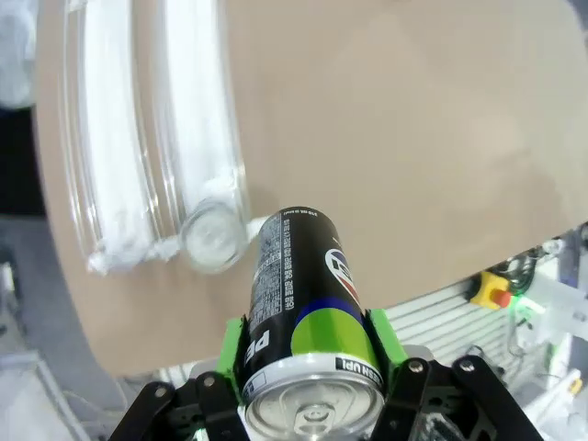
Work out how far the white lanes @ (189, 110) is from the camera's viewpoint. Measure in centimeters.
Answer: 38.2 centimeters.
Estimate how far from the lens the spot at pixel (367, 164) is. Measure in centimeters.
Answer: 45.4 centimeters.
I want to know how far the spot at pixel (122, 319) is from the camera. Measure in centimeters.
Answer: 41.1 centimeters.
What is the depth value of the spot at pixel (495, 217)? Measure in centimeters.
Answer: 52.2 centimeters.
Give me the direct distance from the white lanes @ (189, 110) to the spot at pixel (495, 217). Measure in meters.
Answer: 0.523 meters.
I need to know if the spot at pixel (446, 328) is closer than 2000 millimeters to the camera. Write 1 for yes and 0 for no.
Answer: 1
